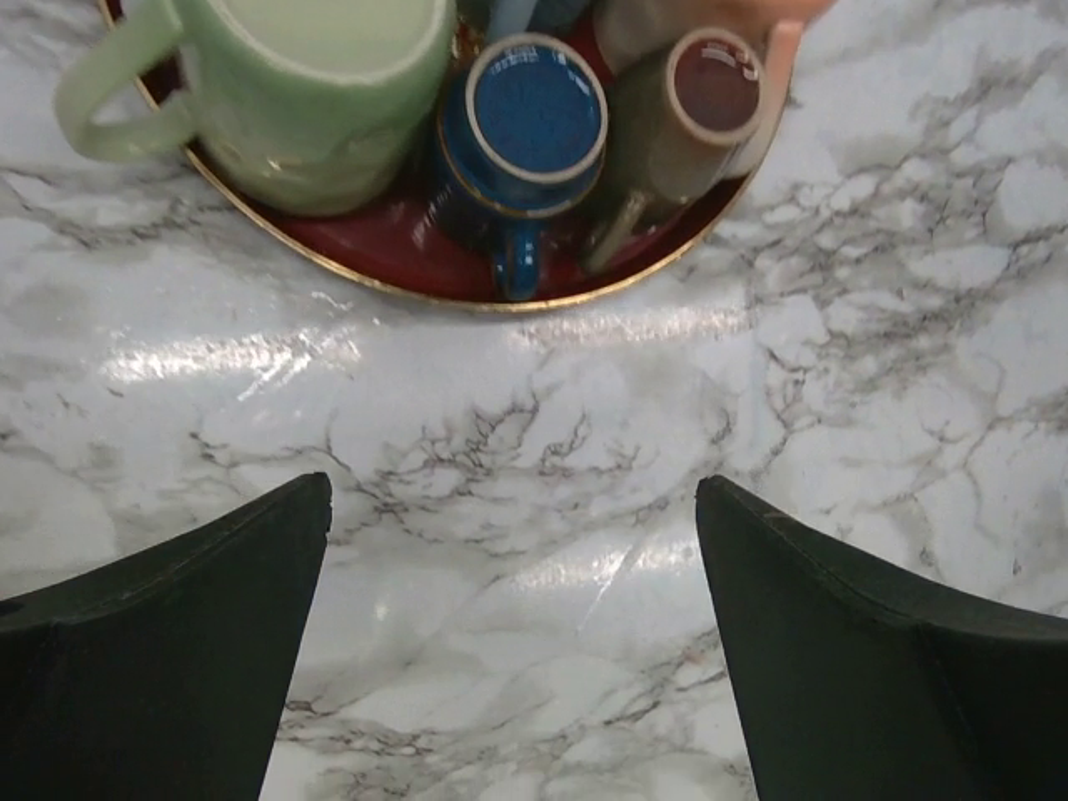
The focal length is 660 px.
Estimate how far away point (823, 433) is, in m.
0.351
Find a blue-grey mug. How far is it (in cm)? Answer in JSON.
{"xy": [521, 132], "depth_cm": 21.8}
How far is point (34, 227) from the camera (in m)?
0.250
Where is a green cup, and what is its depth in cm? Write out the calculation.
Location: (309, 95)
Endpoints: (55, 107), (431, 107)
Size in the image = 431 - 55 = 376 px
Actual size ~ 11.5 cm
Depth = focal length * actual size / size in the image = 660 * 11.5 / 376 = 20.2 cm
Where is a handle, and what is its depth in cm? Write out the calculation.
Location: (606, 242)
Endpoints: (585, 269), (645, 193)
Size in the image = sqrt((645 - 585)**2 + (269 - 193)**2) = 97 px
Actual size ~ 3.9 cm
Depth = focal length * actual size / size in the image = 660 * 3.9 / 97 = 26.5 cm
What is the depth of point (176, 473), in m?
0.265
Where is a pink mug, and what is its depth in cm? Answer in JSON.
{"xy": [618, 32], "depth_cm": 29.1}
